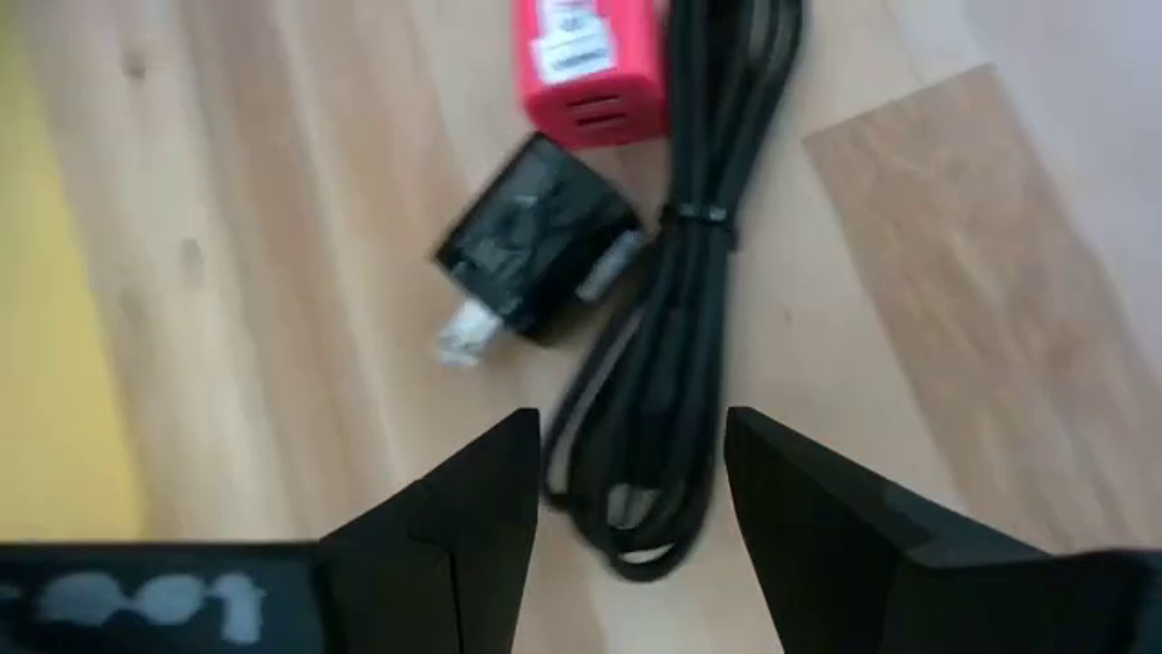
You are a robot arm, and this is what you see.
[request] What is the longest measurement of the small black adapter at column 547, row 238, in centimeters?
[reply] around 5.6 cm
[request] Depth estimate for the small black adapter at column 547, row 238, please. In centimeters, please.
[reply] around 12.6 cm
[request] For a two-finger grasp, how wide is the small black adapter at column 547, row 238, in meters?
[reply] around 0.031 m
